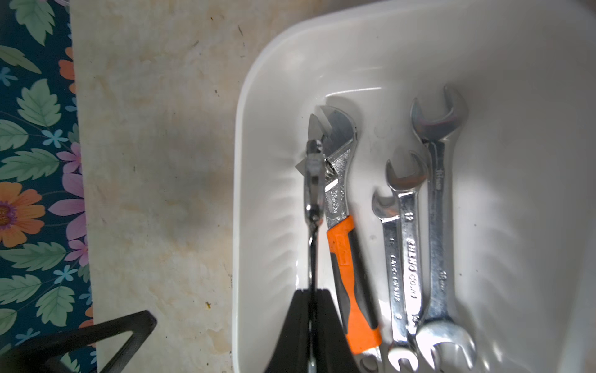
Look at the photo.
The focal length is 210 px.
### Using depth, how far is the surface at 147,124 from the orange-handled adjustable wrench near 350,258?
290 mm

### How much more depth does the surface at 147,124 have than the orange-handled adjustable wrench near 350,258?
112 mm

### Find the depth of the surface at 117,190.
313 mm

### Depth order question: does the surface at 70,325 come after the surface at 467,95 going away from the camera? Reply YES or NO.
YES

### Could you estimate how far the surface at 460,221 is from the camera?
135 mm

